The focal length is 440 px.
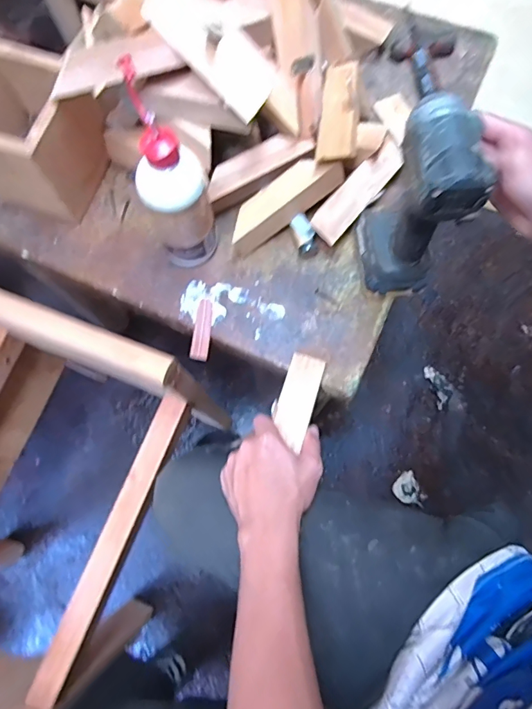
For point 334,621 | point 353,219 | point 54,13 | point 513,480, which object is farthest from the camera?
point 54,13

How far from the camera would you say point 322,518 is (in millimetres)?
458

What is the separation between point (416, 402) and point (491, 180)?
762 mm

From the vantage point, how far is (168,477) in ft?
1.719

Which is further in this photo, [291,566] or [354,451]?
[354,451]

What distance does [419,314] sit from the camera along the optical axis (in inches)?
43.05

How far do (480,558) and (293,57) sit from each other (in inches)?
23.42

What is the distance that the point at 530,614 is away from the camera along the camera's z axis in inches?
15.27

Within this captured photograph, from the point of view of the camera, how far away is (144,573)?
3.217 feet

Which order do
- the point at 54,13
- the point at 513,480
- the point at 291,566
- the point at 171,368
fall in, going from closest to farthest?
1. the point at 291,566
2. the point at 171,368
3. the point at 513,480
4. the point at 54,13

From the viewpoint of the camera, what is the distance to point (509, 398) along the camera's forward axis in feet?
3.440

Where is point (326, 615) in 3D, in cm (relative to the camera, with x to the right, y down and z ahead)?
(5.9, 25.2, 42.6)

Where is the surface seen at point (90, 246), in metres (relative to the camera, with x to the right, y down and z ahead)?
(-0.235, -0.145, 0.593)

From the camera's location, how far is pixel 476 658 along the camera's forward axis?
0.380 m

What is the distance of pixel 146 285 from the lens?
581 millimetres

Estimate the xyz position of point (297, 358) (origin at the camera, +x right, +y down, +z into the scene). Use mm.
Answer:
(38, 5, 531)

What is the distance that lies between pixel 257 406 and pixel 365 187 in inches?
25.12

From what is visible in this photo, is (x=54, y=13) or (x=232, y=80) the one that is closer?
(x=232, y=80)

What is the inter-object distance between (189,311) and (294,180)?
0.210 metres

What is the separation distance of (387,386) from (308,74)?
2.315 ft

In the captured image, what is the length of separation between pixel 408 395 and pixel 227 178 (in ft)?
2.315

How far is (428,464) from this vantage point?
101.4 centimetres

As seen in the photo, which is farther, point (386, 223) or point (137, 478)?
point (137, 478)
